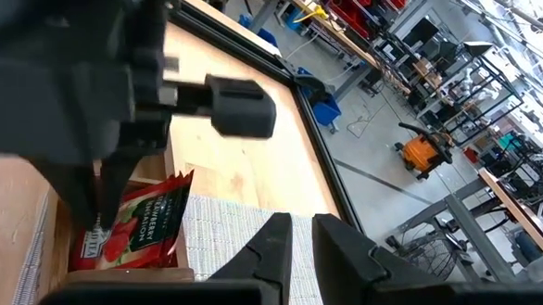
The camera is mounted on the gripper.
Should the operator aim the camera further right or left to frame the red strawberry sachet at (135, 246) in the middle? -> left
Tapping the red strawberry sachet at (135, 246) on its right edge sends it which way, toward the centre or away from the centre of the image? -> away from the centre
